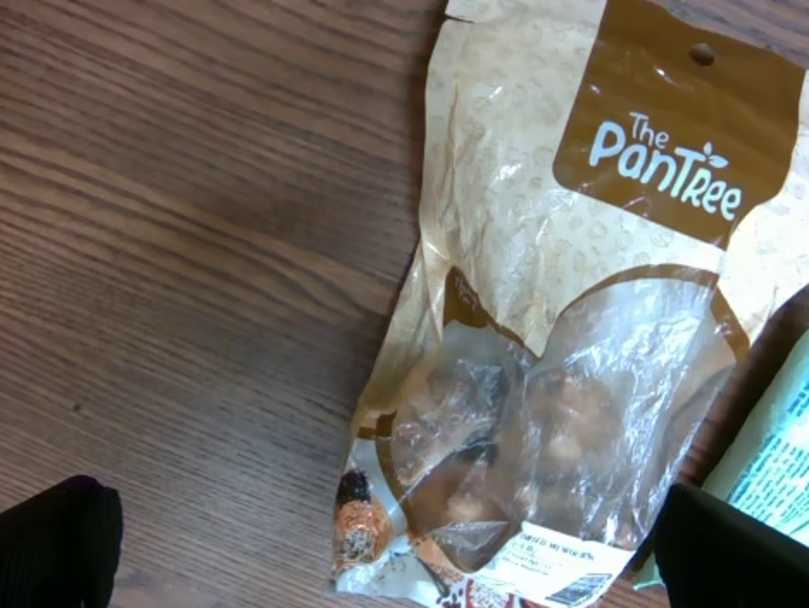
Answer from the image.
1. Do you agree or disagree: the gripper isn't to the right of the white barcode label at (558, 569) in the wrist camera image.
agree
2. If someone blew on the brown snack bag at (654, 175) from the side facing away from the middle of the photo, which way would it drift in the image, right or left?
left
